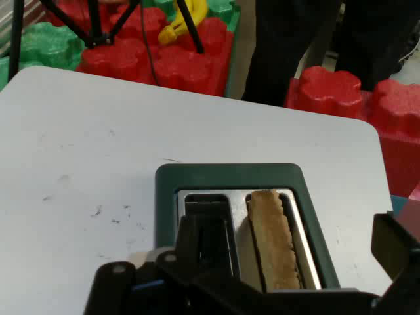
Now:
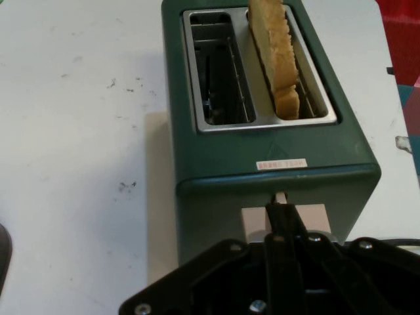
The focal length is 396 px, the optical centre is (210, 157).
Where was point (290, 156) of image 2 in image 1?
out of view
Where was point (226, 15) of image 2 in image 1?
[224, 196]
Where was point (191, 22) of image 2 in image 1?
[186, 200]
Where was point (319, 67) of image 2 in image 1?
[325, 285]
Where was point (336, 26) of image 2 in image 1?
[334, 156]
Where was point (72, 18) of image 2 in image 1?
[64, 127]
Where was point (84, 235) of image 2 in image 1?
out of view
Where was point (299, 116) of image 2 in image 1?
out of view
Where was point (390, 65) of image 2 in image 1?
[390, 207]
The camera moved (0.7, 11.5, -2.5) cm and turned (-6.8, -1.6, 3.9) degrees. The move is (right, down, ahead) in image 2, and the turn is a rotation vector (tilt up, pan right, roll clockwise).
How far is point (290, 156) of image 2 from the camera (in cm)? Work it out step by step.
In image 1: out of view, so can't triangulate
Depth by eye: about 24.4 cm
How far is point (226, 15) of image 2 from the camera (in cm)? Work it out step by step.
In image 1: (224, 196)
Lens distortion: small
With the camera's turn undone = (224, 196) rotated by (6.8, 1.6, -3.9) degrees = (236, 148)
Parallax in y = 148 - 15 = 133 px
Pixels from centre = 148 - 157 = -9 px
Depth = (focal length * move down - pixels from centre * move ahead) / parallax = (396 * 11.5 - (-9) * (-2.5)) / 133 = (4554 - 22.5) / 133 = 4531.5 / 133 = 34.1 cm
